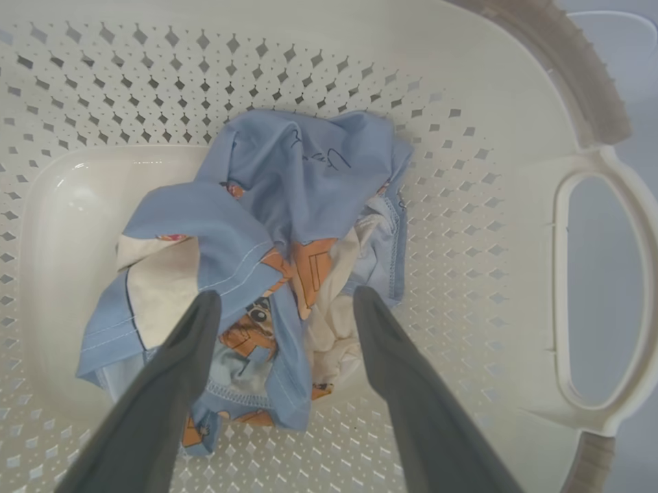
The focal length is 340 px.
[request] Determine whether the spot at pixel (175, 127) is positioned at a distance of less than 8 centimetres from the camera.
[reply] No
